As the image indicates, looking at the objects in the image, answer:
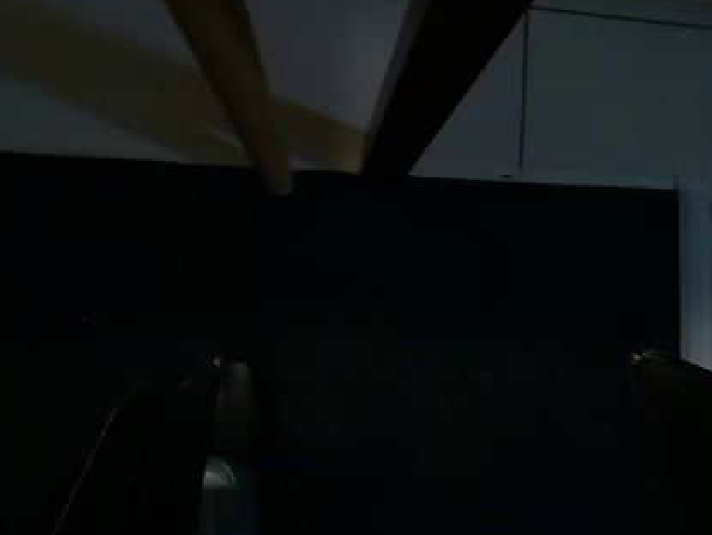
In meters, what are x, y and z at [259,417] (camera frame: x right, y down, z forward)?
(-0.089, 0.140, 0.641)

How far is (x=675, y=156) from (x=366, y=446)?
0.44m

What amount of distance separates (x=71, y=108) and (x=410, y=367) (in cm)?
40.9

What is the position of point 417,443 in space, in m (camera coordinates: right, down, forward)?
(0.059, 0.168, 0.652)

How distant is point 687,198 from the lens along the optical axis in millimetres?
705

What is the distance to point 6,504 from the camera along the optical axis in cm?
61.5

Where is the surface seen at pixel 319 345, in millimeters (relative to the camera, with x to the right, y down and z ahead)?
(-34, 74, 654)

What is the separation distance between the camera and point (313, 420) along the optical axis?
25.43 inches

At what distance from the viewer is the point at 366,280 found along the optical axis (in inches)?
26.14

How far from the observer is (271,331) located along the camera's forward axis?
0.65 meters

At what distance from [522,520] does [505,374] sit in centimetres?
14.0

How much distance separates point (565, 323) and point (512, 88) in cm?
24.5

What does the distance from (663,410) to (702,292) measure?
26.50 inches

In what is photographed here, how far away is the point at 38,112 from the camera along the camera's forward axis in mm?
658

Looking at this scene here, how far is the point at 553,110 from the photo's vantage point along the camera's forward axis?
0.70 meters

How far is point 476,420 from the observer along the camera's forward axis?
658 mm

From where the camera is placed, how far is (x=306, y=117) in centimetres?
67.6

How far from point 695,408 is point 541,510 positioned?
620mm
